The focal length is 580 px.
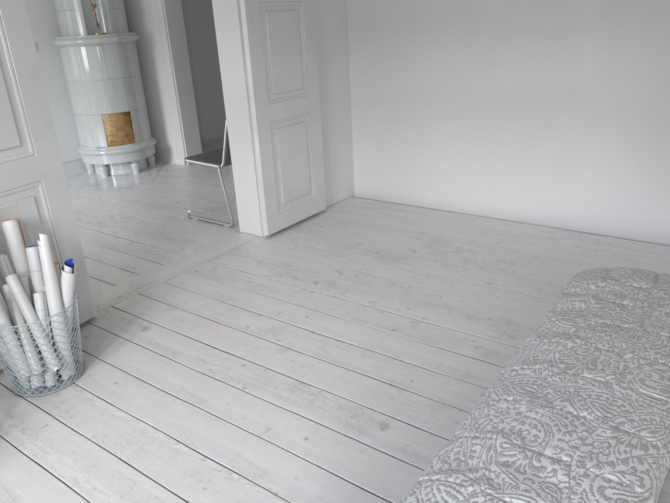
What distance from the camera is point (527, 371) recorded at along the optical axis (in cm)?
137

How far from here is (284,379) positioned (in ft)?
7.92

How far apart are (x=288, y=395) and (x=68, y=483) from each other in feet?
2.70

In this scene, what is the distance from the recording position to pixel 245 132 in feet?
12.4

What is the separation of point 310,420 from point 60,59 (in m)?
5.04

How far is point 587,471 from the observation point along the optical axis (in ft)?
3.41

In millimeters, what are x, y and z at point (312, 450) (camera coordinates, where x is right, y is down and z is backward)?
(-78, 697, -2008)

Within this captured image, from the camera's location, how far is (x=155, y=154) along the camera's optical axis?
21.0ft

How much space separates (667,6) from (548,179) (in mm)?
1169

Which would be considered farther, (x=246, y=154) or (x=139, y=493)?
(x=246, y=154)

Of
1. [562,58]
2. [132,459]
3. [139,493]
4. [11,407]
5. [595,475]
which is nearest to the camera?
[595,475]

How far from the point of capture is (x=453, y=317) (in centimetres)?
282

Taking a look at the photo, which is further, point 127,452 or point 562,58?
point 562,58

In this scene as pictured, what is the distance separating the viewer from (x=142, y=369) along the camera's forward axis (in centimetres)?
254

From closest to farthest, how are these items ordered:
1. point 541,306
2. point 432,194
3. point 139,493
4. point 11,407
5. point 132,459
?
point 139,493 → point 132,459 → point 11,407 → point 541,306 → point 432,194

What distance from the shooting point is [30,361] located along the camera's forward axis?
2362 mm

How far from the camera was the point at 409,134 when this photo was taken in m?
4.35

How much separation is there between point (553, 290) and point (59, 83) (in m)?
5.06

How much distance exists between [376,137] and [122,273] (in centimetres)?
216

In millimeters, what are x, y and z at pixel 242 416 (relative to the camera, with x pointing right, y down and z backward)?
(-351, 634, -2200)

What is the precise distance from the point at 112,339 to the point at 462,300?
1.75 metres

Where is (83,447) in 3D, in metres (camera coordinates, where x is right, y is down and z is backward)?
(-0.90, 0.71, -2.09)

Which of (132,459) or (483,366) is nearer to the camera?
(132,459)
